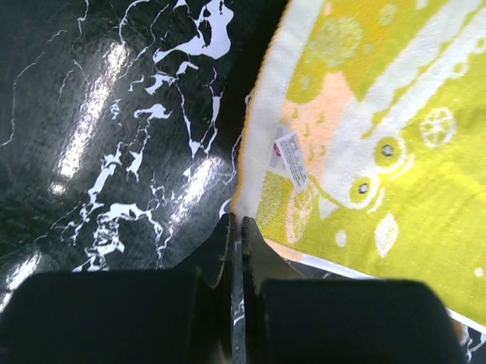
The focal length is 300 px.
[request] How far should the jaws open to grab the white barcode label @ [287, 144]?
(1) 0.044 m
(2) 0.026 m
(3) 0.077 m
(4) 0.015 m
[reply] 4
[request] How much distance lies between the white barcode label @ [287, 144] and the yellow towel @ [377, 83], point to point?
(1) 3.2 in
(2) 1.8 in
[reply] 1
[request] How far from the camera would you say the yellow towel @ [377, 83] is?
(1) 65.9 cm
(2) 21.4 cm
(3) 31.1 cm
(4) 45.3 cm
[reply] 2
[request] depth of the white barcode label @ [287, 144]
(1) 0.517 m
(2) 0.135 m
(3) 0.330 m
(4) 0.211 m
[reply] 4
